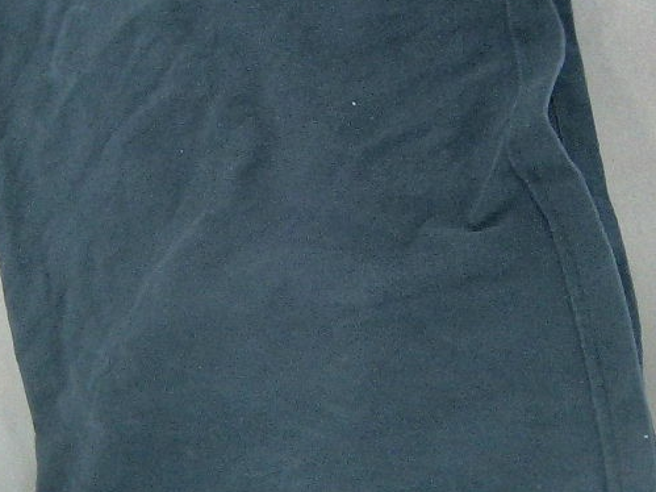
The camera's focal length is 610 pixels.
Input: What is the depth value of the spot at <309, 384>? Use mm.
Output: roughly 324 millimetres
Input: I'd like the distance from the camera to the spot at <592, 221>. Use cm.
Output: roughly 27.6 centimetres
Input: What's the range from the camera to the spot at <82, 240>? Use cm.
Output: roughly 36.1 centimetres
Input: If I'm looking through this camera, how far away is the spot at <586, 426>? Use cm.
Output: roughly 28.6 centimetres
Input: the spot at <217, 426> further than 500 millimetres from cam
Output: no
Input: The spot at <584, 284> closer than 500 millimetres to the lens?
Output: yes
